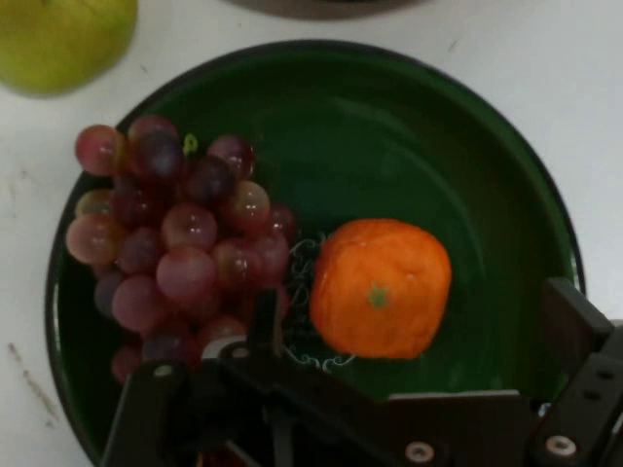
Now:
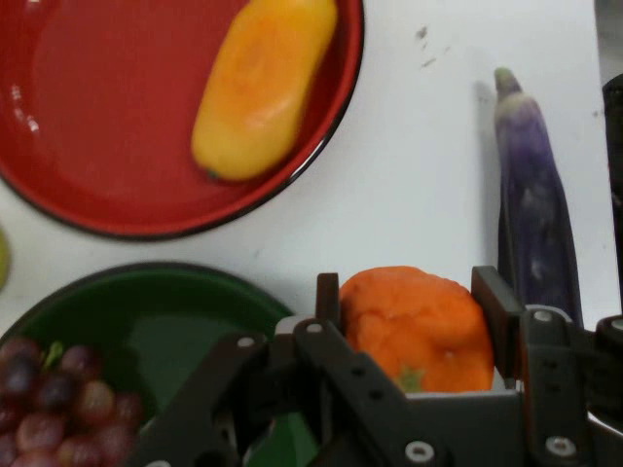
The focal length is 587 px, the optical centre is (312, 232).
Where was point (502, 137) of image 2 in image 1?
out of view
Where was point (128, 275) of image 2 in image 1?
[299, 48]
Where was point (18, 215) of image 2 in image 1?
out of view
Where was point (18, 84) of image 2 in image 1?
out of view
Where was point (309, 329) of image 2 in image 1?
on the gripper
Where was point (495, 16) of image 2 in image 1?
out of view
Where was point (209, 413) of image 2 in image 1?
on the gripper
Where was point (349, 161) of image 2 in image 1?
out of view
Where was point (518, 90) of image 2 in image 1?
out of view
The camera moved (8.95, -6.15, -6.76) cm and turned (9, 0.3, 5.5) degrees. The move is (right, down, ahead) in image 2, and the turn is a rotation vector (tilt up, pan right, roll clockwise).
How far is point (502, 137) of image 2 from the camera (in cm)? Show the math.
Same point in image 1: out of view, so can't triangulate
Depth by eye ≈ 31.6 cm
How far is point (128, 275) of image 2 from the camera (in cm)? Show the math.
Same point in image 1: (299, 48)
Lens distortion: small
Corrected for the turn = (299, 48) rotated by (-9, -0.3, -5.5) degrees = (284, 147)
Parallax in x = 284 - 128 = 156 px
Pixels from centre = 284 - 312 = -28 px
Depth = (focal length · move right - pixels from centre · move ahead) / parallax = (587 · 8.95 - (-28) · (-6.76)) / 156 = (5253.65 - 189.28) / 156 = 5064.37 / 156 = 32.5 cm
